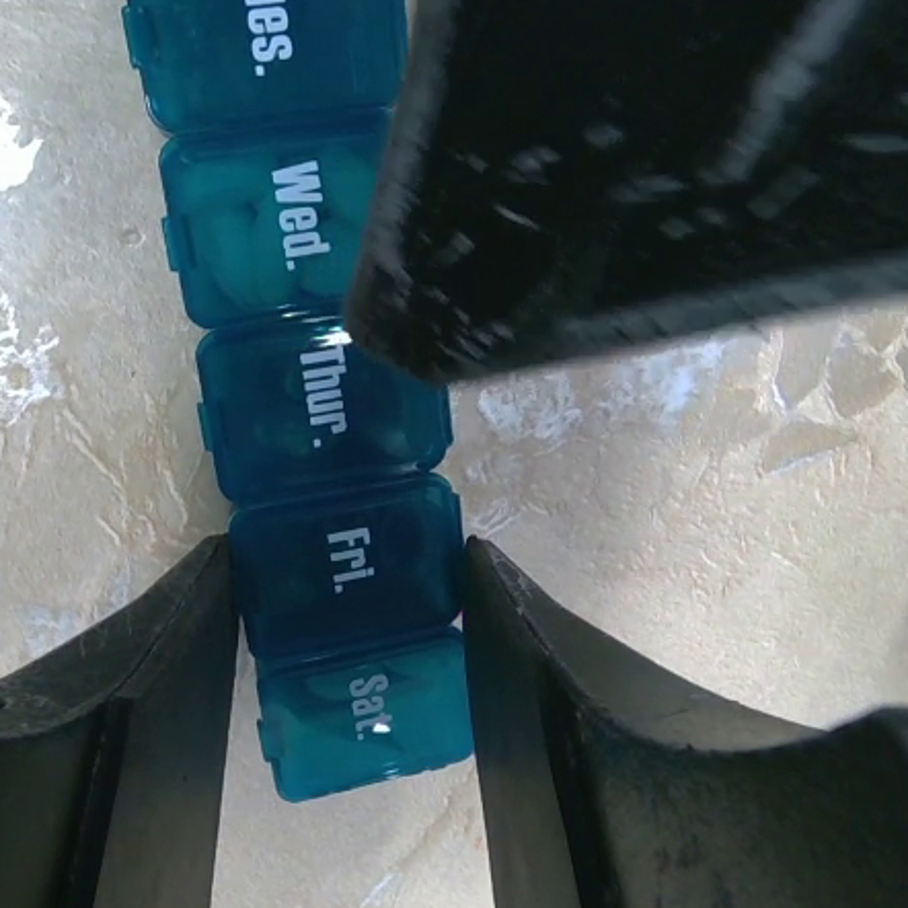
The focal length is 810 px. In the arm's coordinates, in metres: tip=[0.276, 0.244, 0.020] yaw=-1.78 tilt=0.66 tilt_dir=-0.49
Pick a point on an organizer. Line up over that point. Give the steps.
Organizer: at (268, 54)
Spot straight below the gripper: (351, 555)
Offset right in the image ≈ -0.015 m
Offset up in the image ≈ 0.083 m
Image right, in the arm's axes = (cos(yaw), sin(yaw)) = (cos(-1.78), sin(-1.78)) = (-0.208, -0.978)
Image up, in the arm's axes = (-sin(yaw), cos(yaw)) = (0.978, -0.208)
Move = offset right × image right + offset up × image up = -0.015 × (-0.208, -0.978) + 0.083 × (0.978, -0.208) = (0.084, -0.003) m
Target = tip + move = (0.276, 0.244) + (0.084, -0.003) = (0.360, 0.241) m
Distance to move = √(0.084² + (-0.003)²) = 0.084 m
Lined up already (within 0.02 m)? 0.084 ≥ 0.02, so no
